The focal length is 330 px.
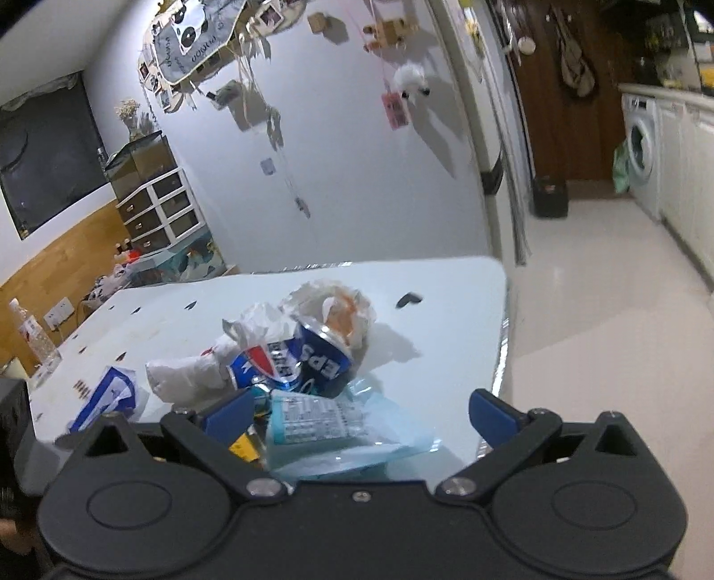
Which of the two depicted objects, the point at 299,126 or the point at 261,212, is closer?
the point at 299,126

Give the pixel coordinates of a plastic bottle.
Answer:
(31, 335)

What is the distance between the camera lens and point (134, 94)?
1.002 m

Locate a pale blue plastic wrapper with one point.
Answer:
(330,428)

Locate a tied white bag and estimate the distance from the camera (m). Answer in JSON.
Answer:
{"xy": [188, 375], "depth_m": 0.300}

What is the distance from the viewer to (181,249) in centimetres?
123.5

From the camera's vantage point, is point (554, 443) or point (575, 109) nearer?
point (554, 443)

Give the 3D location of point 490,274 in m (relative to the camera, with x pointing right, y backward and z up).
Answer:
(0.135, -0.340, 0.039)

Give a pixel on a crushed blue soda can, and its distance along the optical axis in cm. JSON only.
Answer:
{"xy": [304, 362], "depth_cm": 25.1}

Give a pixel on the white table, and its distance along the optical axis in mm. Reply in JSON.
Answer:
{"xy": [446, 303], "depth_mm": 326}

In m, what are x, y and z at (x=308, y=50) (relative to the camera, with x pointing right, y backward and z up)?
(-0.160, -0.722, 0.737)

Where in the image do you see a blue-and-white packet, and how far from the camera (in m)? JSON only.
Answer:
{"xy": [107, 393], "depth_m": 0.312}

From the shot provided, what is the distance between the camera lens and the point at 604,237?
1.605 meters

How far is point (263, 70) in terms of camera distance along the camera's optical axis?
0.804m

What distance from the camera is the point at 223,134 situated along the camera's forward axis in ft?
3.318

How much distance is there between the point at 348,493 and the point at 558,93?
2.986 meters

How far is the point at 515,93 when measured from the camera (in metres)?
1.970

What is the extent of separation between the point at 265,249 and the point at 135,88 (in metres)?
1.040

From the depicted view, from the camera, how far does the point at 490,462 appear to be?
0.064 metres

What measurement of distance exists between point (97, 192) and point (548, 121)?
3164 millimetres

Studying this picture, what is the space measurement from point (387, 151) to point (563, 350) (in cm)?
95.4

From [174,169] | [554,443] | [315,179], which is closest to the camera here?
[554,443]

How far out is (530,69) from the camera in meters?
1.875
